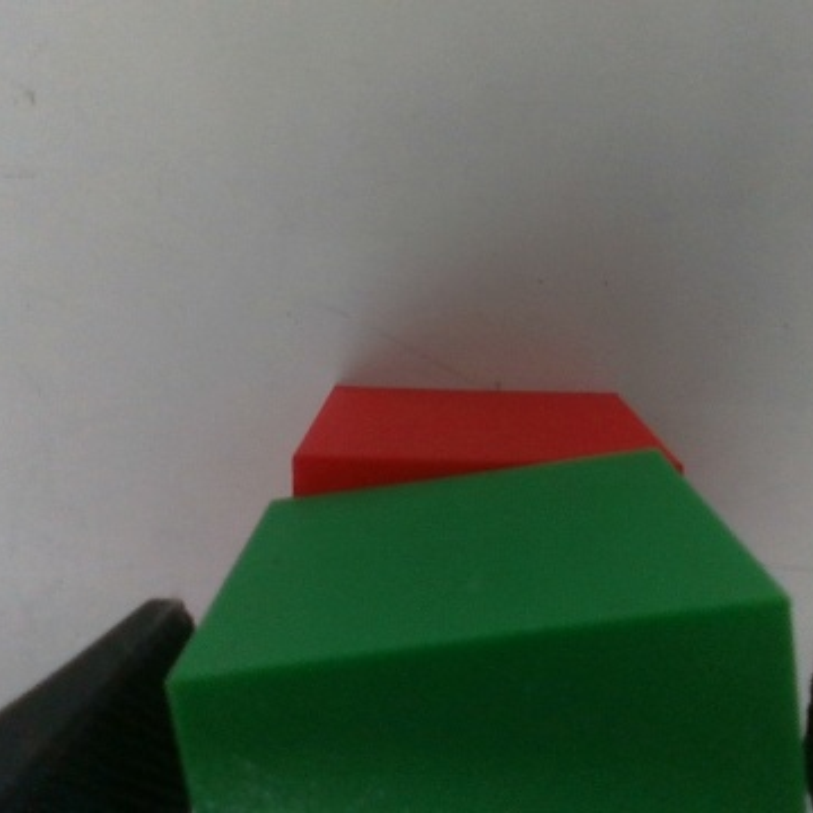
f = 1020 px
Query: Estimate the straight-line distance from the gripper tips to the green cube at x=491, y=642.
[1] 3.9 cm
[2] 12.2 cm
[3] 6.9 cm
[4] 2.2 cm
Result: [1]
